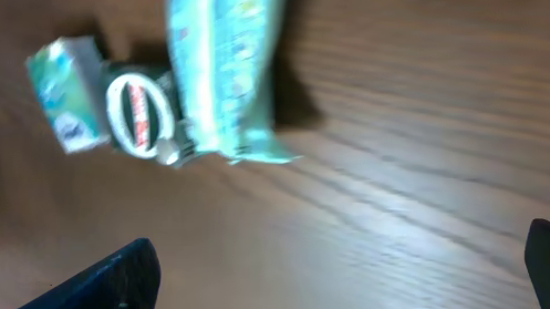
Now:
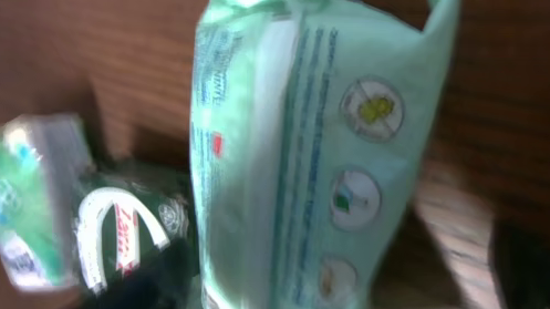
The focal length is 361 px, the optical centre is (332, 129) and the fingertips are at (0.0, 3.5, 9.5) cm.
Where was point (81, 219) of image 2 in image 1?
[108, 98]
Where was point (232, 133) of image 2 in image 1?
[190, 26]
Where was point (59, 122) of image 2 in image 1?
[83, 40]
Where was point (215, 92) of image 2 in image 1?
[179, 7]
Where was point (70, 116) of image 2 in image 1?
[89, 36]
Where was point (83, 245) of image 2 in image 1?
[111, 113]
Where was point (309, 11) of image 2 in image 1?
out of view
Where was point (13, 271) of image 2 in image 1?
[65, 139]
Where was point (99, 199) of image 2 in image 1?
[118, 83]
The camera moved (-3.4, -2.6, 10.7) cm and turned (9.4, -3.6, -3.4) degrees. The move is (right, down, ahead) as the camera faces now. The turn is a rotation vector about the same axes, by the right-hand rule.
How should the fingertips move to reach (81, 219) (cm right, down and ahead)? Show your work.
Match in image 1: (108, 98)
Lens distortion: small
With the camera's turn undone = (108, 98) rotated by (-9.4, 3.6, 3.4) degrees = (139, 145)
Disparity in y = 145 - 219 = -74 px
Pixels from centre = 145 - 129 = 16 px
Depth = (focal length * move down - pixels from centre * move ahead) / disparity = (361 * (-2.6) - 16 * 10.7) / (-74) = (-938.6 - 171.2) / (-74) = -1109.8 / (-74) = 15.0 cm
Right of the camera ~ -10.6 cm
Down from the camera ~ 3.8 cm
Offset = (right, down, depth) - fingertips = (-10.6, 3.8, 15.0) - (0.0, 3.5, 9.5) = (-10.6, 0.3, 5.5) cm
Is that point where the fingertips would close? no
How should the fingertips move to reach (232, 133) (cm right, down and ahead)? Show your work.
Match in image 1: (190, 26)
Lens distortion: small
With the camera's turn undone = (190, 26) rotated by (-9.4, 3.6, 3.4) degrees = (224, 82)
Disparity in y = 82 - 133 = -51 px
Pixels from centre = 82 - 129 = -47 px
Depth = (focal length * move down - pixels from centre * move ahead) / disparity = (361 * (-2.6) - (-47) * 10.7) / (-51) = (-938.6 - (-502.9)) / (-51) = -435.7 / (-51) = 8.5 cm
Right of the camera = (x - centre x) * depth / focal length = (232 - 332) * 8.5 / 361 = -2.4 cm
Down from the camera = (y - centre y) * depth / focal length = (133 - 129) * 8.5 / 361 = 0.1 cm
Offset = (right, down, depth) - fingertips = (-2.4, 0.1, 8.5) - (0.0, 3.5, 9.5) = (-2.4, -3.4, -1.0) cm
Is that point where the fingertips would close? no
